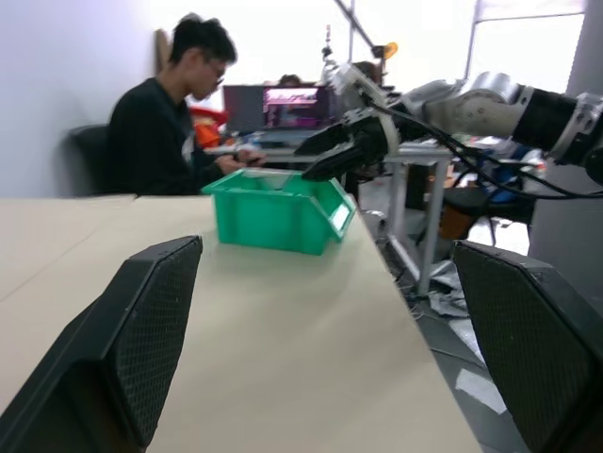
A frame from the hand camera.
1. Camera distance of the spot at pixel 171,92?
40.8 inches
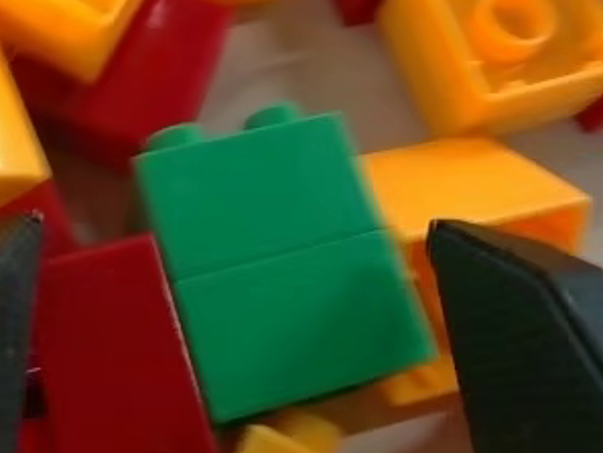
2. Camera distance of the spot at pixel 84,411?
3.8 inches
